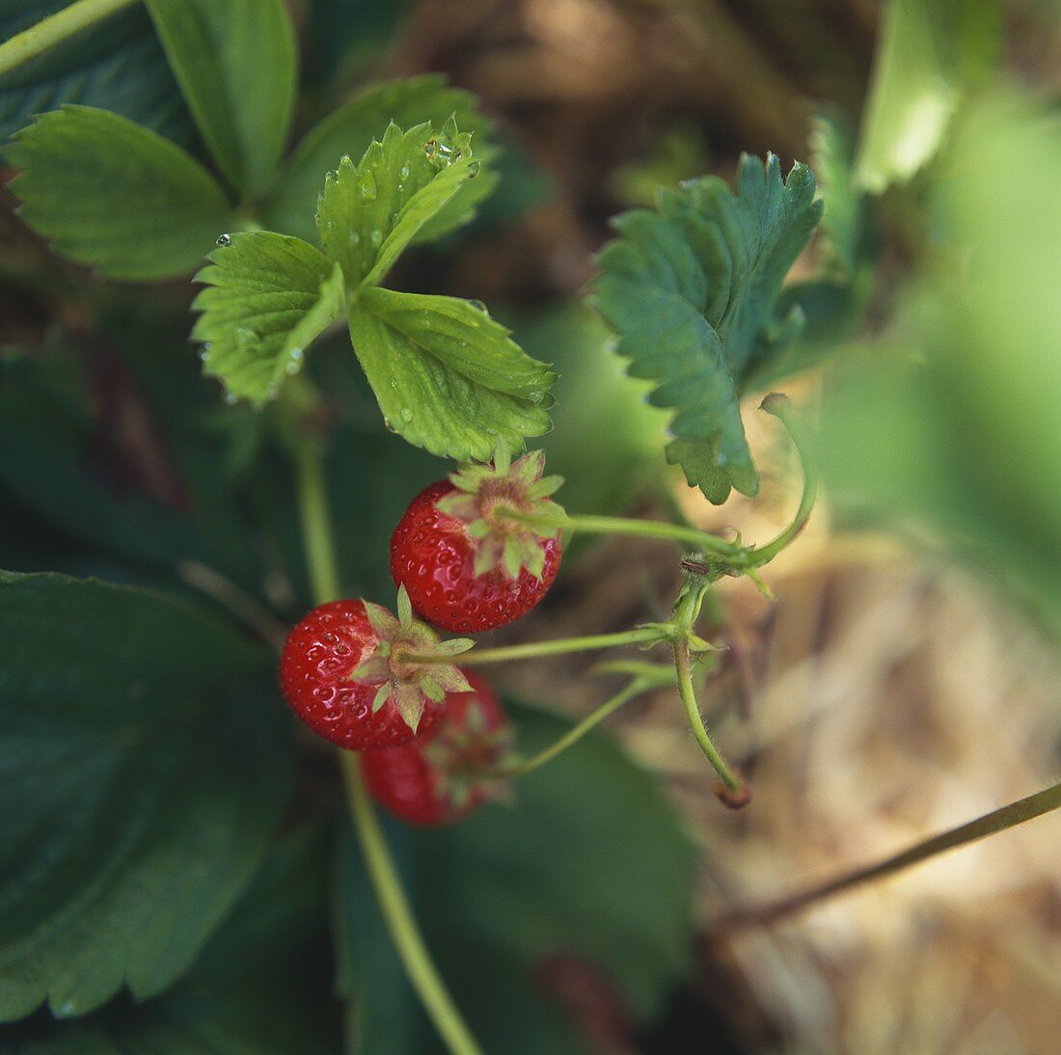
Judging by depth only, is the ripe strawberry located at [365, 674] nearer to the viewer than pixel [88, 880]? Reply YES or NO. YES
Judging by depth only, is the strawberry stem located at [549, 647] nearer to the viewer than pixel [125, 900]? Reply YES or NO. YES
distance from camera to the trifoliate leaf located at [709, 305]? 23 cm
Could you work out the distance between the ripe strawberry located at [365, 674] and pixel [88, 880]? 8 cm
Pixel [481, 488] — depth? 21 cm
Length of the straight line joining the trifoliate leaf located at [709, 305] and pixel [125, 900]? 14 cm
9.6 cm — is pixel [444, 527] closer than that to the camera? Reply YES or NO. NO
